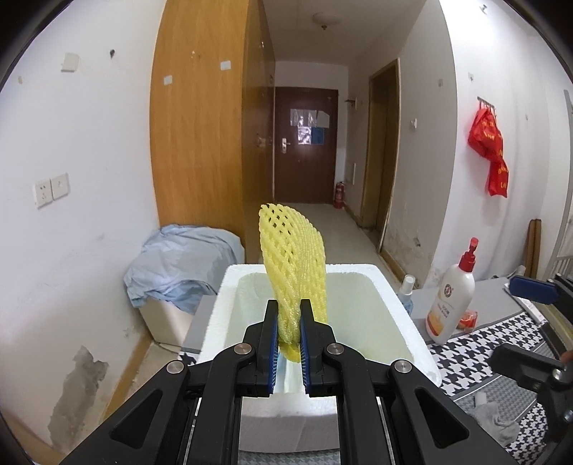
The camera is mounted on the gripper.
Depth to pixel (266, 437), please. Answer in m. roughly 0.127 metres
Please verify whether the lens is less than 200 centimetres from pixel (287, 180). no
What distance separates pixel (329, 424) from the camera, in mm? roughly 112 millimetres
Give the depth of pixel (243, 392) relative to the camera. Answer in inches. roughly 2.6 inches
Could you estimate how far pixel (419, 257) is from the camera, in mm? roughly 1468 millimetres
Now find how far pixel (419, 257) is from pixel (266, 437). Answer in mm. roughly 1683 millimetres
